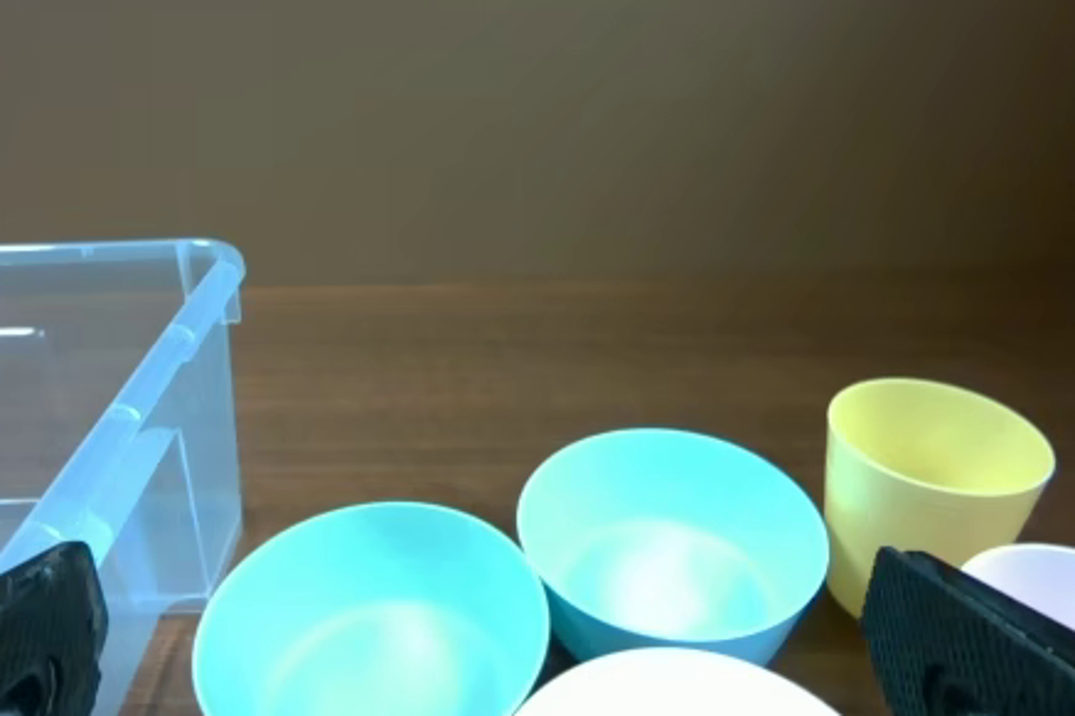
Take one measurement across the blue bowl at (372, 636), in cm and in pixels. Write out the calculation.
True size ≈ 11.8 cm
Opposite edges: (202, 620), (547, 620)
Apparent size = 547 - 202 = 345 px
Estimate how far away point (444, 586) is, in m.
0.321
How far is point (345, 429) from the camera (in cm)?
45.6
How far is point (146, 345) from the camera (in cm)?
35.4
